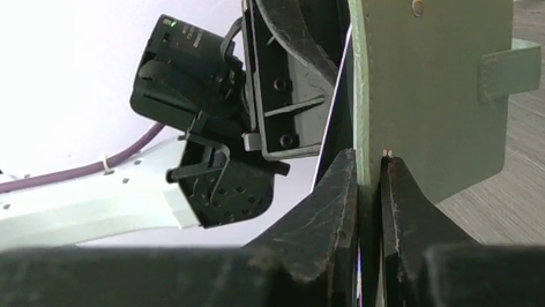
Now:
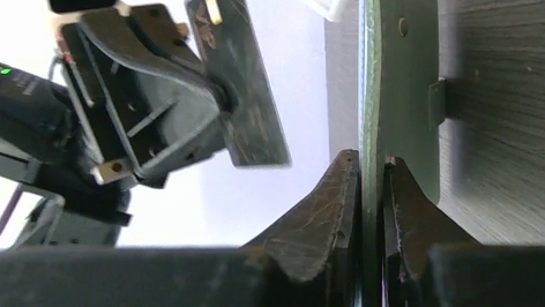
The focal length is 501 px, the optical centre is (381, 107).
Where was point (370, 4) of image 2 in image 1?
moved
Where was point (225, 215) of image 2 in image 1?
hidden
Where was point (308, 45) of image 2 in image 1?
hidden
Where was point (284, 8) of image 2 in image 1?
out of view
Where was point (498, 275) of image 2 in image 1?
on the gripper
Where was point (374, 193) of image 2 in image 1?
on the gripper
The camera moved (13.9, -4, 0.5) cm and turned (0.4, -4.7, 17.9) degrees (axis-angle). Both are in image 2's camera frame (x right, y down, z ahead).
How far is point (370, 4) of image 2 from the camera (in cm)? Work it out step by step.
In image 1: it moved, so can't triangulate
Estimated depth ≈ 10.5 cm
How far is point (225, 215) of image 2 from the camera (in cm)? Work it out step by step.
In image 1: hidden, so can't triangulate
Estimated depth ≈ 79.7 cm
